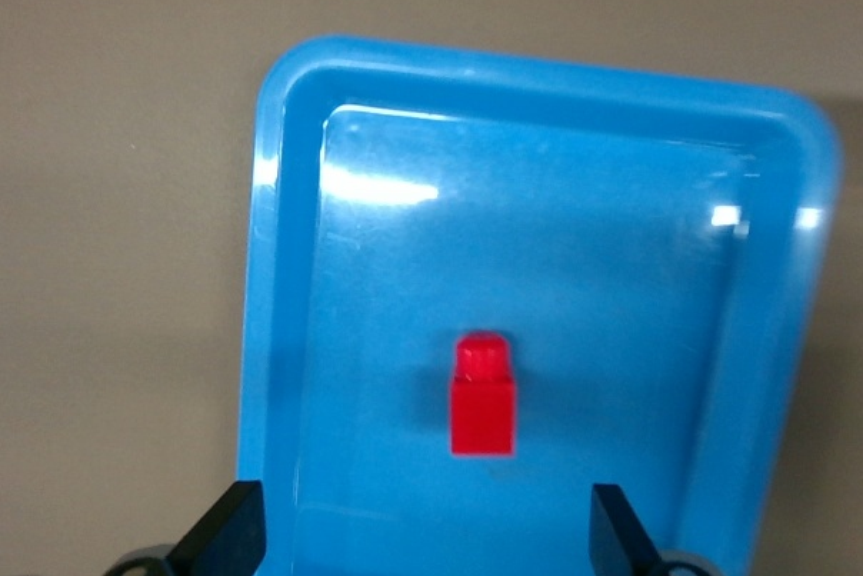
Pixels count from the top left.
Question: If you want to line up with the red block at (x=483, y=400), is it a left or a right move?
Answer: right

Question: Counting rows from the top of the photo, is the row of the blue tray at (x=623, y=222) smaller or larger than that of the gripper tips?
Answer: Smaller.

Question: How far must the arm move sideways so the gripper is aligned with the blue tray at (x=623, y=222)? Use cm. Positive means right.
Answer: 9.2

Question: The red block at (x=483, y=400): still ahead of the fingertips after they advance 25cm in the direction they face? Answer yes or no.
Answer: No.

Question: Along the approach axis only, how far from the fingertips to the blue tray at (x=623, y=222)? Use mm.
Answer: 124

